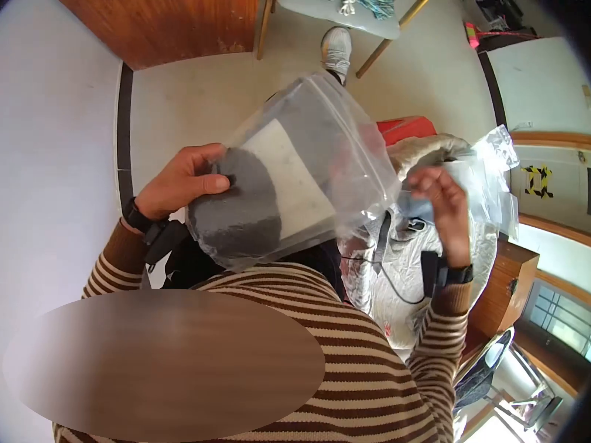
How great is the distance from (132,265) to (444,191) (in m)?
0.44

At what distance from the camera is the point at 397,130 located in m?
0.57

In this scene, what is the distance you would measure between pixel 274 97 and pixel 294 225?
0.517 feet

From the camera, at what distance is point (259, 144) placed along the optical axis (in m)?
0.26

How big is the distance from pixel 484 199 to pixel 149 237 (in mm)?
659

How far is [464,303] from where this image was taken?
0.27m

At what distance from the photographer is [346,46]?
1.734 feet

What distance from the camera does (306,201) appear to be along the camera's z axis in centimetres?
26.4

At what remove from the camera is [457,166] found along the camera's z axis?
44.9 cm

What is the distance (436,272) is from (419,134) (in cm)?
45.9

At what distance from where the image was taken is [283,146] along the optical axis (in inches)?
9.88

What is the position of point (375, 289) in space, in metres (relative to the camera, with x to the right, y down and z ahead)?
(0.236, 0.195, 0.614)

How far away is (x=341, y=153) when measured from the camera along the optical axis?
0.22 meters

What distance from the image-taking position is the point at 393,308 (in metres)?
0.66

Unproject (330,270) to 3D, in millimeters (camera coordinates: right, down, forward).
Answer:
(65, 89, 408)

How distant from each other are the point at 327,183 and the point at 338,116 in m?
0.07

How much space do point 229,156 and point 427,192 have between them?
10.62 inches

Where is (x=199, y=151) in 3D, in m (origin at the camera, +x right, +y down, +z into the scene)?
(-0.120, -0.090, 0.261)
